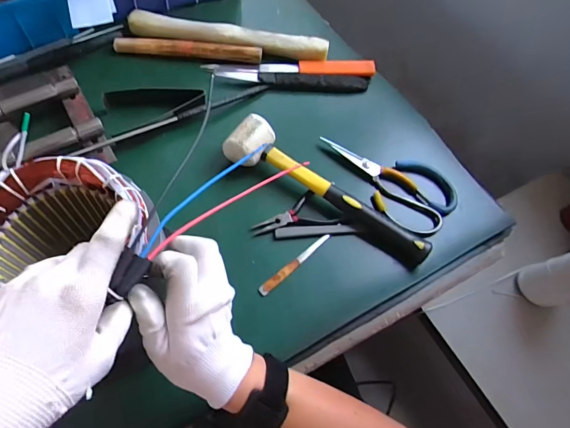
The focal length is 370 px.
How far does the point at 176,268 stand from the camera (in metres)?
0.262

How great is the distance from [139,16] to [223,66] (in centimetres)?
16.3

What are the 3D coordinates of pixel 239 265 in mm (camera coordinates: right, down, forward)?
(-57, 62, 443)

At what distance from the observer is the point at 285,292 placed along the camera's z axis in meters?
0.440

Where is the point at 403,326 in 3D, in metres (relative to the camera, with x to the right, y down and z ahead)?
(0.213, 0.205, 0.716)

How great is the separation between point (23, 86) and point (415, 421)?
36.52 inches

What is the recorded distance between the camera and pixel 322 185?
482 mm

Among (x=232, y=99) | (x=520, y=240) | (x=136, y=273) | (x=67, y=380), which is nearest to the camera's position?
(x=67, y=380)

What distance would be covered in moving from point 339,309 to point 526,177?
1.804 ft

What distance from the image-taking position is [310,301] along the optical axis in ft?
1.455

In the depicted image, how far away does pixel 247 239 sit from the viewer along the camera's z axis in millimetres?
458

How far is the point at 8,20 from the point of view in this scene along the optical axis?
52.2 cm

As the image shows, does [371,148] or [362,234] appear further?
[371,148]

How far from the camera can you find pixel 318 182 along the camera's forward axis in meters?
0.483

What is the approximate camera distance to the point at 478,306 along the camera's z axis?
2.384ft

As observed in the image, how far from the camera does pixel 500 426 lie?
59.6 cm

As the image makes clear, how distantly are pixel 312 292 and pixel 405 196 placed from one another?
19.2cm

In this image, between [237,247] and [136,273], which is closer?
[136,273]

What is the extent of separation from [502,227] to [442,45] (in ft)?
1.731

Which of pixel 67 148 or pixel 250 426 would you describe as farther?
pixel 67 148

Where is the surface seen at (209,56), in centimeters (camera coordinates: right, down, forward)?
(-12.3, -25.3, 58.4)

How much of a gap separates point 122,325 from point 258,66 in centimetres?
48.6

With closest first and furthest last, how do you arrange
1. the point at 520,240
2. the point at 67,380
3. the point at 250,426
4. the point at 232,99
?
the point at 67,380
the point at 250,426
the point at 232,99
the point at 520,240
